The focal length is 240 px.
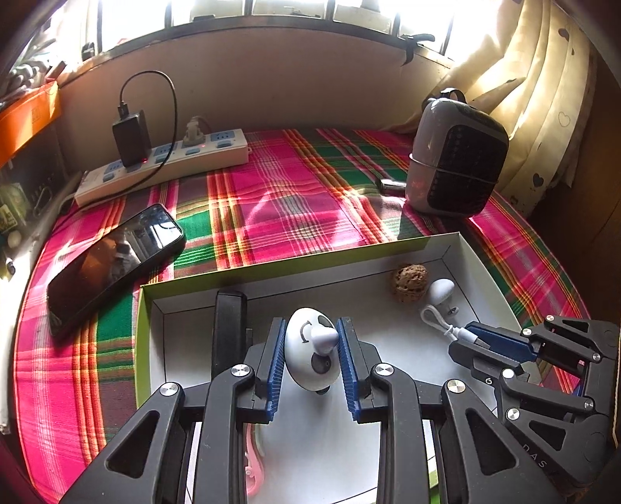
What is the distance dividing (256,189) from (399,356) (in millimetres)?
205

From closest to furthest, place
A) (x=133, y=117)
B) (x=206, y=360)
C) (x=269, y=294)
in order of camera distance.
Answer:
(x=206, y=360), (x=269, y=294), (x=133, y=117)

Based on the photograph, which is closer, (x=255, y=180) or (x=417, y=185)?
(x=417, y=185)

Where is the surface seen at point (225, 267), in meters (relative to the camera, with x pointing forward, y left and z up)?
(0.173, 0.064, -0.003)

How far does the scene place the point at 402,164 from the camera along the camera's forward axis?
1.070 feet

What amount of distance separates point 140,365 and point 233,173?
0.23m

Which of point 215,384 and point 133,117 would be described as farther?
point 133,117

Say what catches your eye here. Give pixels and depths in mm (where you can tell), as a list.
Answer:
- power strip [163, 166]: 230 mm
- walnut [410, 282]: 150 mm
- curtain [535, 97]
- white egg-shaped gadget [306, 349]: 106 mm
- grey fan heater [454, 159]: 183 mm
- short white cable [438, 321]

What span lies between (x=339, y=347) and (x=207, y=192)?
8.28 inches

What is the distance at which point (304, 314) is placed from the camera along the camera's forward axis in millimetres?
117

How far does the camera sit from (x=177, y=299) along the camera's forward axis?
0.434ft

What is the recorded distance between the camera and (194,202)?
0.720 ft

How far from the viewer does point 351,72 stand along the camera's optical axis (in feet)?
1.08

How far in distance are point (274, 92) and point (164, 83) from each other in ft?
0.65

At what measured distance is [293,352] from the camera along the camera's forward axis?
0.11m

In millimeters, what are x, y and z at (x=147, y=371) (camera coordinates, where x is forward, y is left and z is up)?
(95, 86, -57)

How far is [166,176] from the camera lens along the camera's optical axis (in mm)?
240

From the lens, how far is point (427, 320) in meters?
0.16
